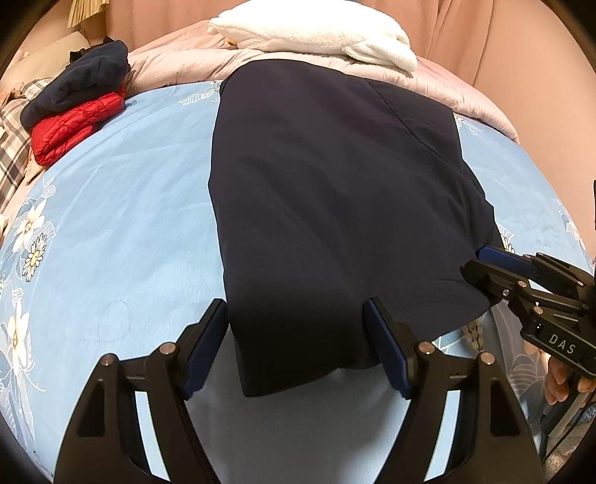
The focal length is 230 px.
Seen from the camera, the spot at pixel [399, 223] lies at a depth of 15.0 centimeters.
The spot at pixel [126, 309] is at a depth of 12.1 centimeters.
Taking depth into account, the spot at pixel [314, 241] and the spot at pixel [275, 420] are 10.6 centimeters apart.
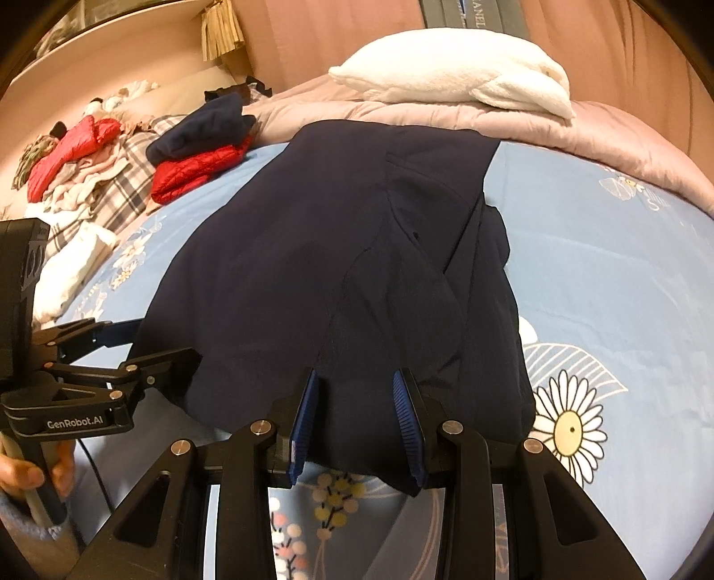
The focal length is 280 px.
Seen from the camera, the spot at pixel [180, 208] lies at a depth of 41.4 centimeters.
The spot at pixel [284, 272] is at a depth of 14.8 centimeters.
Taking depth into account, the spot at pixel [284, 272] and the spot at pixel [412, 443] are 11.1 centimeters apart.
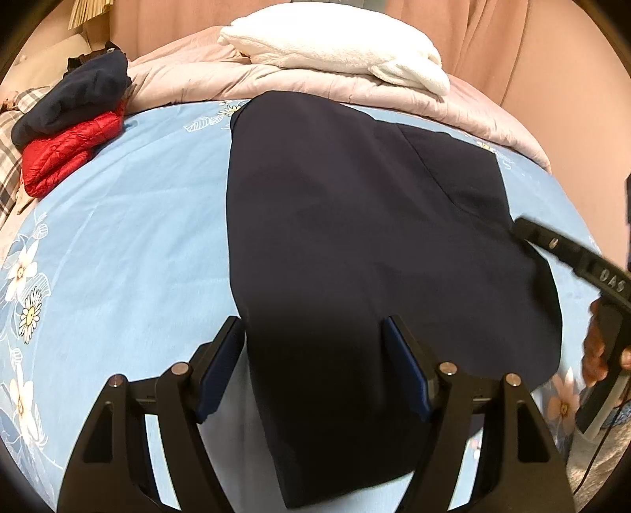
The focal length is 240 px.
Seen from the camera, the spot at pixel [165, 115] lies at a depth of 34.7 centimeters.
The spot at pixel [490, 113] is at a depth of 49.9 centimeters.
Taking depth into account, the spot at pixel [450, 371] and the spot at pixel [165, 115] are 54.7 centimeters apart.
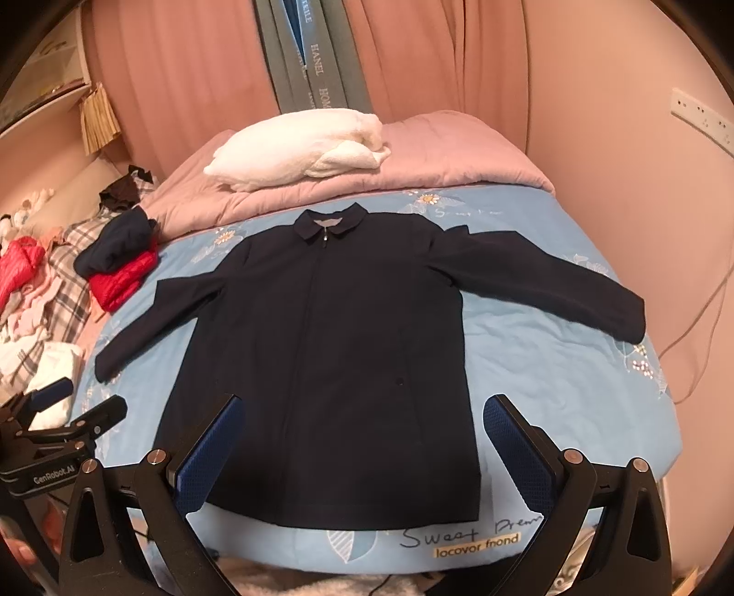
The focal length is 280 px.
Seen from the camera, the spot at pixel [571, 118] lies at a depth of 68.4 centimeters.
The spot at pixel [464, 361] is at a depth of 34.8 centimeters.
Taking depth into account, the spot at pixel [299, 375] and the spot at pixel [404, 162] are 60.2 centimeters apart.
